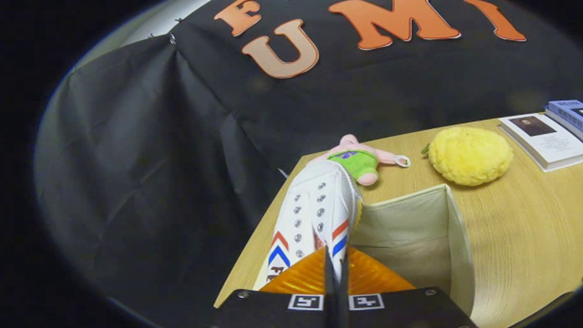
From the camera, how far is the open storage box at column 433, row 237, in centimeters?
about 24.8 centimeters

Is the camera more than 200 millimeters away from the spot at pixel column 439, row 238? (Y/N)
Y

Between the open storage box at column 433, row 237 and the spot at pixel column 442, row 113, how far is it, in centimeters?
about 59.0 centimeters

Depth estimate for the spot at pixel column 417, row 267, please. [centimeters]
about 23.0 centimeters

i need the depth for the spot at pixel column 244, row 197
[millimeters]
about 1099 millimeters

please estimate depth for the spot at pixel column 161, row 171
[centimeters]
about 79.7 centimeters

